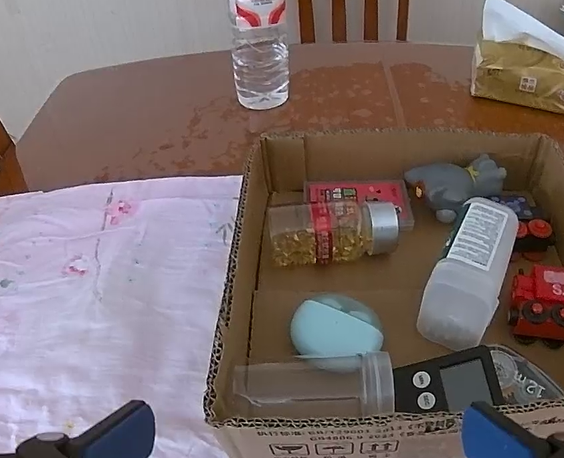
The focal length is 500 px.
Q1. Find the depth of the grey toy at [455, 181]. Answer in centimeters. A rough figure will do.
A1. roughly 37 cm

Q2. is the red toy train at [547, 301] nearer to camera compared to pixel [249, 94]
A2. yep

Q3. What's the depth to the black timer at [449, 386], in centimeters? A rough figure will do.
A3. roughly 27 cm

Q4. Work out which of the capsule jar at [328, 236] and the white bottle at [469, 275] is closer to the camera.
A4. the white bottle

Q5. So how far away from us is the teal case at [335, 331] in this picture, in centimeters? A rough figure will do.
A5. roughly 30 cm

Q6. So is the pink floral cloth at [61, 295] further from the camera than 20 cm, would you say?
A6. yep

